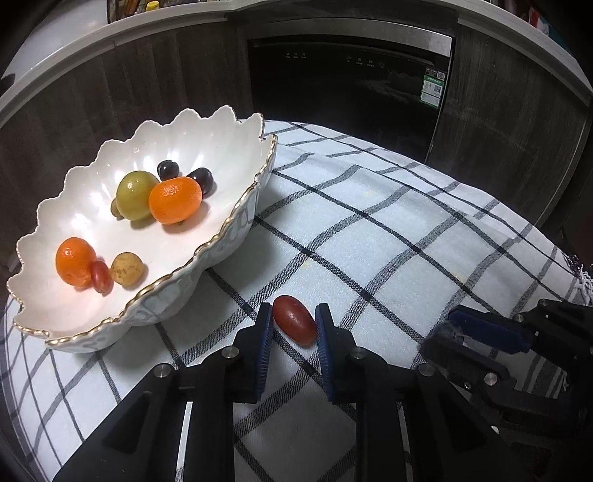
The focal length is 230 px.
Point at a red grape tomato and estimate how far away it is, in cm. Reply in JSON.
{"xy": [295, 325], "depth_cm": 11.5}
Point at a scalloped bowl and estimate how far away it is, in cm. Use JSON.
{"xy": [237, 223], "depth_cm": 10.8}
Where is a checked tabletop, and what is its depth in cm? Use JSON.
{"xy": [371, 230], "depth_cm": 17.5}
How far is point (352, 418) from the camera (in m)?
0.096
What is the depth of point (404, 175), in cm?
21.8
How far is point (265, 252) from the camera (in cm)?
16.8
